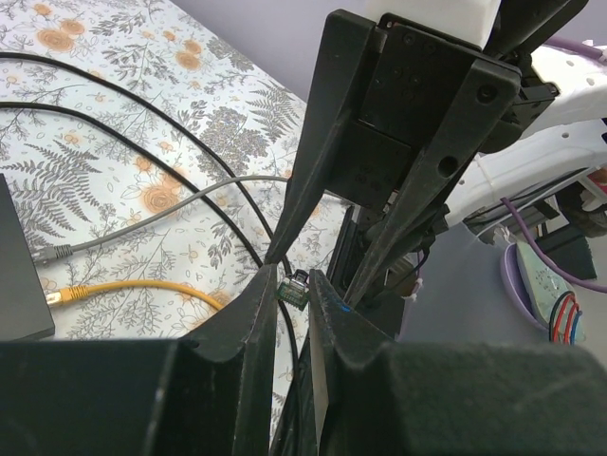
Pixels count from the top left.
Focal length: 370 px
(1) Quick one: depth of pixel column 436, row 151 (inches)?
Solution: 6.5 inches
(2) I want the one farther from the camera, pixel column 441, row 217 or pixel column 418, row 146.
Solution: Pixel column 441, row 217
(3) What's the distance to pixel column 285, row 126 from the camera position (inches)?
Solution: 25.3 inches
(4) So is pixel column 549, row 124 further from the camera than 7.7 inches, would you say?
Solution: Yes
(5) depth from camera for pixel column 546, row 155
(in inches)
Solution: 16.4 inches
